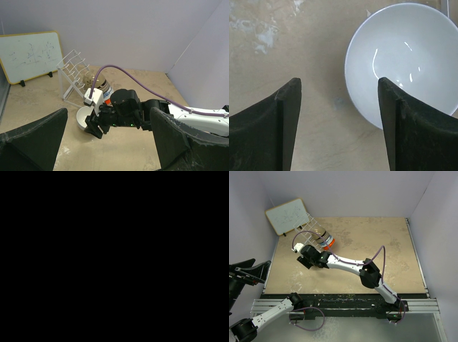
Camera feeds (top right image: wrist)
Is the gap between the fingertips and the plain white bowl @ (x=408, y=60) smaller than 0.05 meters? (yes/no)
No
